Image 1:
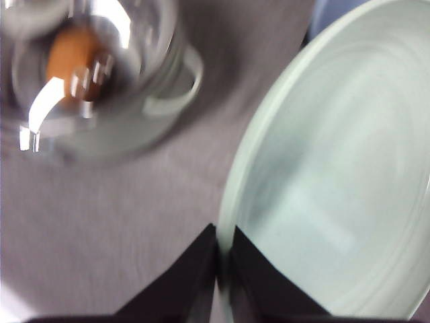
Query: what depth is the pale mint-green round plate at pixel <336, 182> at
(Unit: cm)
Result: 16.5 cm
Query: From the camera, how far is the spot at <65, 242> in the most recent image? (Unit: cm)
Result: 37.3 cm
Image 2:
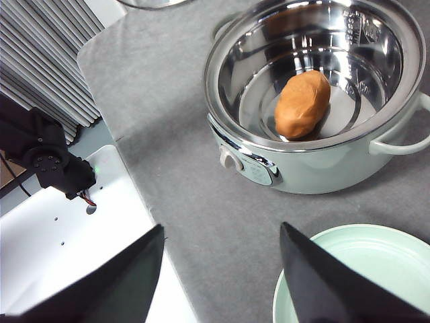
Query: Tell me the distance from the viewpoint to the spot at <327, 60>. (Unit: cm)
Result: 43.0 cm
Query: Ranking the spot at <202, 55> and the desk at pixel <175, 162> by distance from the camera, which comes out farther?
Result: the spot at <202, 55>
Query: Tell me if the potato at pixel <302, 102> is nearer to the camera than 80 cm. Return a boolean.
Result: true
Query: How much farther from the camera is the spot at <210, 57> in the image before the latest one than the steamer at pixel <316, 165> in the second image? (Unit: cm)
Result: 11.7 cm
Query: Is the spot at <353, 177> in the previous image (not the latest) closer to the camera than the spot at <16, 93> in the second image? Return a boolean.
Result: true
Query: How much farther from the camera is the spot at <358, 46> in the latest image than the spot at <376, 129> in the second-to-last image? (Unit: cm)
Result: 22.2 cm
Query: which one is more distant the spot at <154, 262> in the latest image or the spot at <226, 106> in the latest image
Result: the spot at <226, 106> in the latest image
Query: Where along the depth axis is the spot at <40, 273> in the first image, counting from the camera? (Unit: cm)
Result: 36.6 cm
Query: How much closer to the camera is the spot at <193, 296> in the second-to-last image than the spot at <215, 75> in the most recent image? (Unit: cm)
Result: 31.8 cm
